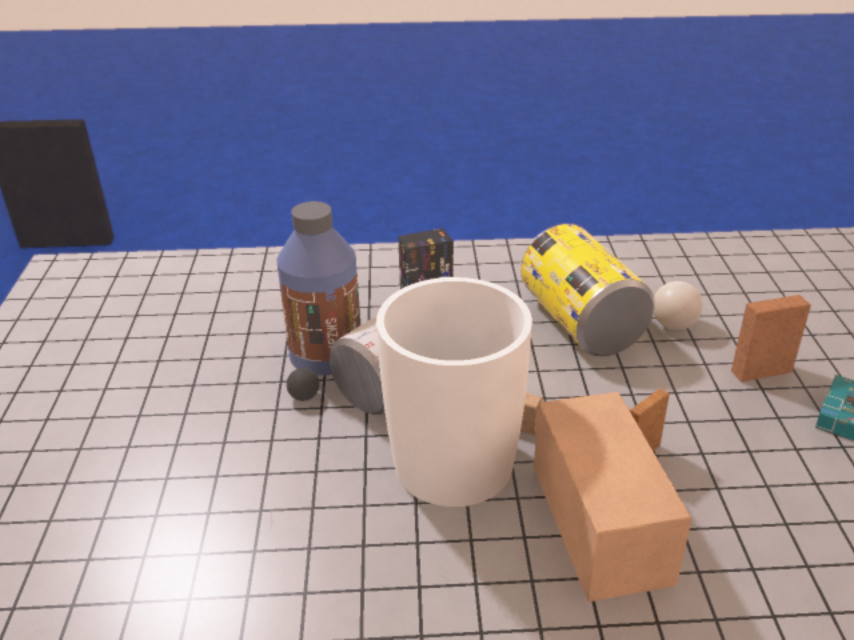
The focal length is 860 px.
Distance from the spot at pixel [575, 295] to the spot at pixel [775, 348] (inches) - 6.5 in
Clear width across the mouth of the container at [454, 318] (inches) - 3.5 in
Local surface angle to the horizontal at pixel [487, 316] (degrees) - 89°
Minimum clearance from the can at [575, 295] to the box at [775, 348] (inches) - 2.8 in
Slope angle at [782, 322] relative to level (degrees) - 90°
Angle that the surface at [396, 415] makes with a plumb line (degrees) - 3°
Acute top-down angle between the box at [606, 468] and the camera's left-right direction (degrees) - 80°
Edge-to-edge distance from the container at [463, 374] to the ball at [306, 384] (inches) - 3.3 in
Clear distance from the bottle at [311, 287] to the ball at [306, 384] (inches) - 0.6 in
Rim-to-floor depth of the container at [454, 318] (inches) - 4.7 in
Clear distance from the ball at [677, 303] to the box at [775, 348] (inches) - 2.1 in
